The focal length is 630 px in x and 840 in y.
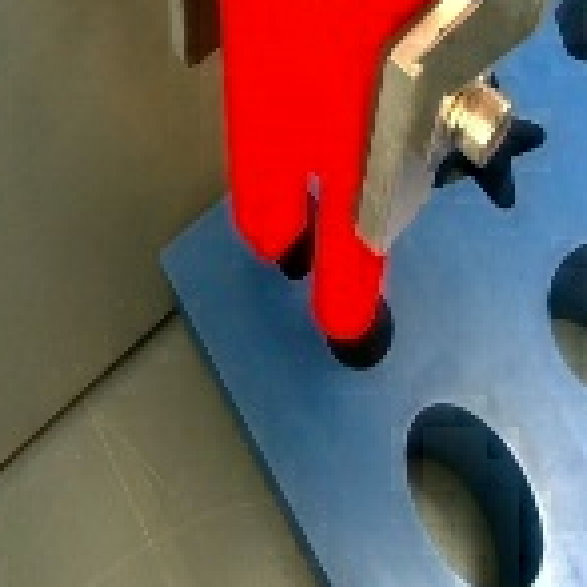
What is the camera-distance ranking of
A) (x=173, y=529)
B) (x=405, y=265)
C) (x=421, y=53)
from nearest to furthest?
(x=421, y=53), (x=405, y=265), (x=173, y=529)

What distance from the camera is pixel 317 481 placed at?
0.629 ft

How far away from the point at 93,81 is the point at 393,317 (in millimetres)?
127

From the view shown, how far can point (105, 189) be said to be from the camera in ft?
0.78

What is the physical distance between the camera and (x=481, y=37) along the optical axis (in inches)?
4.08

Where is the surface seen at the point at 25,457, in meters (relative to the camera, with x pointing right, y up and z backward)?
(-0.107, -0.049, -0.246)

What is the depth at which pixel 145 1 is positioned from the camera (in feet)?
0.75

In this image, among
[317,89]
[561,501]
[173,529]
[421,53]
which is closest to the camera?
[421,53]

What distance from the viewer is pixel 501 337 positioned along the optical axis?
0.20 metres

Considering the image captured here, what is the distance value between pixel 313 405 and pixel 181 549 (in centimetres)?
7.4

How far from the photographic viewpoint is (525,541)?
20.0cm

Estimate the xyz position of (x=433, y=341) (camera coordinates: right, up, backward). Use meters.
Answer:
(0.044, -0.011, -0.205)

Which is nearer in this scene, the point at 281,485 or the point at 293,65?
the point at 293,65

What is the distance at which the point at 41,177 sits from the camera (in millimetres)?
226

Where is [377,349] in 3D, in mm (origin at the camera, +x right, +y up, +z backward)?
(29, -14, -225)

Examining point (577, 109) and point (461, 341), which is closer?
point (461, 341)

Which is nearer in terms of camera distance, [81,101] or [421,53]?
[421,53]

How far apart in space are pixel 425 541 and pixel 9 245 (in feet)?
0.53

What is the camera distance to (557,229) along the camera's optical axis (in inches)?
8.53

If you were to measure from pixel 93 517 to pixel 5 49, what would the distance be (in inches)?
5.27

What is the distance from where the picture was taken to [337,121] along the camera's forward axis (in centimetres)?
13.0

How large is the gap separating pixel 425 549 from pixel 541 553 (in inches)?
1.28

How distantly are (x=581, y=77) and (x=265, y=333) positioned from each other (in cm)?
13.9
